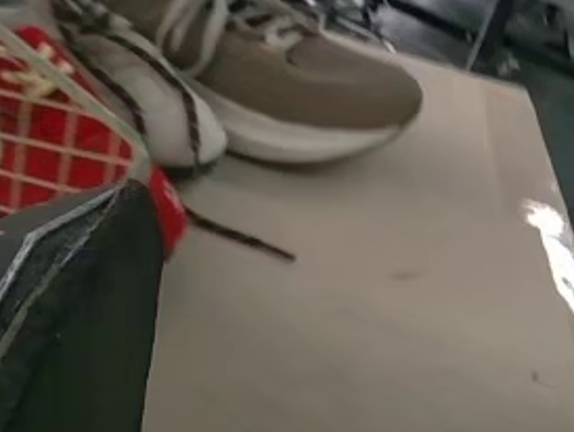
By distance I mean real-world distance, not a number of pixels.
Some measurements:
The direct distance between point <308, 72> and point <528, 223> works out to 15.5 cm.
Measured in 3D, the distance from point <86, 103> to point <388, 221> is 23.9 cm.
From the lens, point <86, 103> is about 21.6 cm away.
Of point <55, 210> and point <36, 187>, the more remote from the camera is point <36, 187>.
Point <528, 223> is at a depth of 46.6 cm.
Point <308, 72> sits 42.1 cm from the camera.
